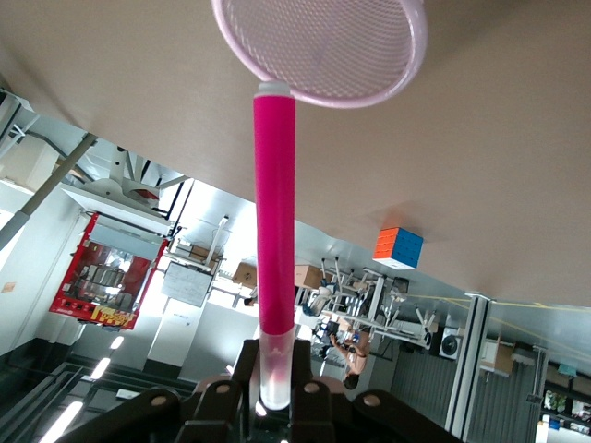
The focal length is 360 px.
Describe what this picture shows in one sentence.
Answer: A black gripper holds a bright pink marker near a pale pink mesh cup on a plain surface, with a colourful puzzle cube nearby and a cluttered workshop-like room appearing upside down in the background.
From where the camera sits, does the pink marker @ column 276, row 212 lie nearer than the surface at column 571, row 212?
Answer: yes
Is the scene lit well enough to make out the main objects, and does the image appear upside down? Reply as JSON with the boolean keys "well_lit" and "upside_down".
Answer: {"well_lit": true, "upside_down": true}
